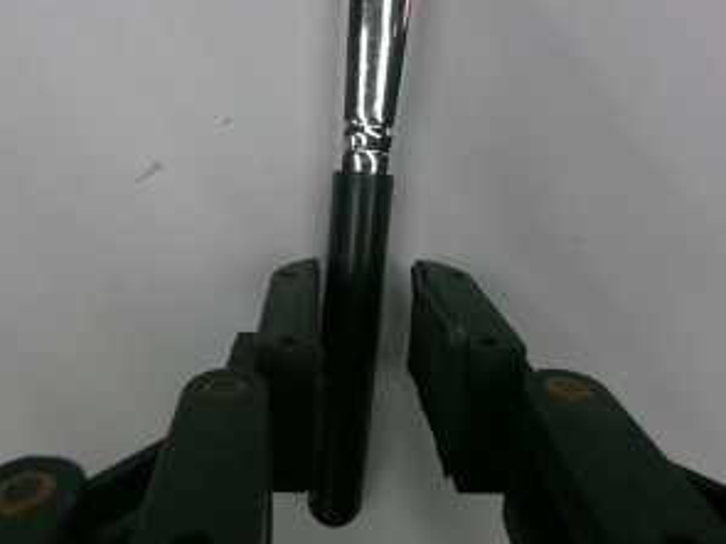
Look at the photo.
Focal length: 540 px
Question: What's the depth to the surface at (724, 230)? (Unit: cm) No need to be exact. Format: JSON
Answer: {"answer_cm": 12}

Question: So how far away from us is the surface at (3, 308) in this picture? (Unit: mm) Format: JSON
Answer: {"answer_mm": 108}

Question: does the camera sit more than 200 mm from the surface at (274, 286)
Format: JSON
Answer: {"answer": false}

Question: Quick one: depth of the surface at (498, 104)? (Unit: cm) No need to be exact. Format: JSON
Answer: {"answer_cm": 11}

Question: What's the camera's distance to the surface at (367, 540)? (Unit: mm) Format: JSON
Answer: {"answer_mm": 121}

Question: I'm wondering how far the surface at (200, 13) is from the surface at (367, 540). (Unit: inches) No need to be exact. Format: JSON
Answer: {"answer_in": 5}

